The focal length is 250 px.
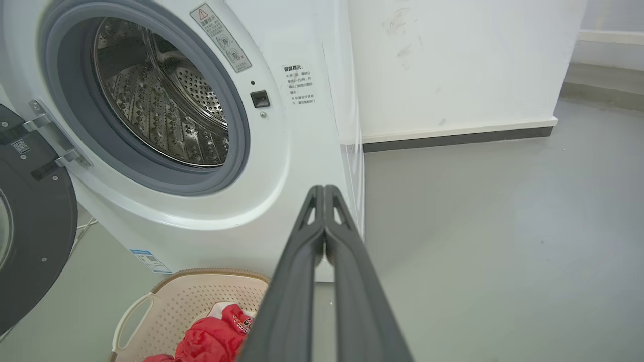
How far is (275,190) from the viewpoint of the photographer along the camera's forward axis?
437mm

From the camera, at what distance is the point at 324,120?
331 mm

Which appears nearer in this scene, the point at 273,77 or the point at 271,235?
the point at 273,77

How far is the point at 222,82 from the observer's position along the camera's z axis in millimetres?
337

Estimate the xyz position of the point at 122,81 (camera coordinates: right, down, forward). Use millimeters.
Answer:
(-457, -223, 561)

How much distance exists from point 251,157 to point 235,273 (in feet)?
0.906

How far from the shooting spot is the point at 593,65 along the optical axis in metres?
1.134

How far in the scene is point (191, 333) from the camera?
1.692 feet

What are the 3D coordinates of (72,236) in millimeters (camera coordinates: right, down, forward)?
(-494, 118, 475)

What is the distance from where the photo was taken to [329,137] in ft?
1.136

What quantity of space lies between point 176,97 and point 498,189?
1.021m

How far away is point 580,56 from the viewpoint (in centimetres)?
114.8

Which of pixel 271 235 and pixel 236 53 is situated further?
pixel 271 235

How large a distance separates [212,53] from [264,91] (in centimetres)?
8.1

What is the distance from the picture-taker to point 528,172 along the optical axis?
778mm

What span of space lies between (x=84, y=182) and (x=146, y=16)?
0.407m

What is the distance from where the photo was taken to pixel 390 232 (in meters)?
0.718

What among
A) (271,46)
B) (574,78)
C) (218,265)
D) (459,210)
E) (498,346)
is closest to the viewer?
(271,46)

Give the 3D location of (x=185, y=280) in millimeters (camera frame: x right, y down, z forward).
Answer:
(-308, 237, 564)

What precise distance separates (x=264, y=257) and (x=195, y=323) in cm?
21.1

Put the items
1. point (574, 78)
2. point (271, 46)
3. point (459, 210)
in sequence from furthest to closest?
point (574, 78) > point (459, 210) > point (271, 46)

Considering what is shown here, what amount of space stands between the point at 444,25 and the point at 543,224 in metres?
0.630
